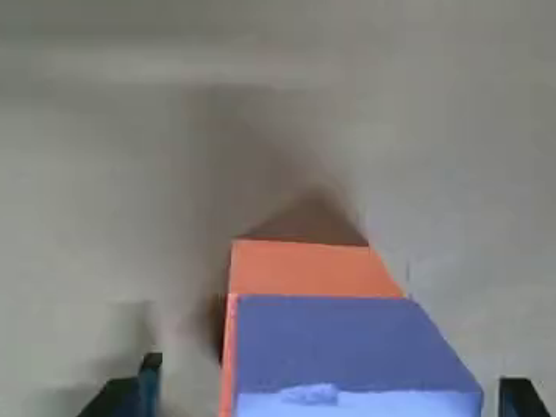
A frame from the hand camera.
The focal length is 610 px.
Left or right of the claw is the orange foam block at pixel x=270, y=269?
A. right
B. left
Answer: B
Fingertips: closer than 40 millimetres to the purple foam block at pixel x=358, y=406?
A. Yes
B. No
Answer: A
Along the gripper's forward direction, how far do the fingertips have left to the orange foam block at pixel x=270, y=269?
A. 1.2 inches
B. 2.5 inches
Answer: B
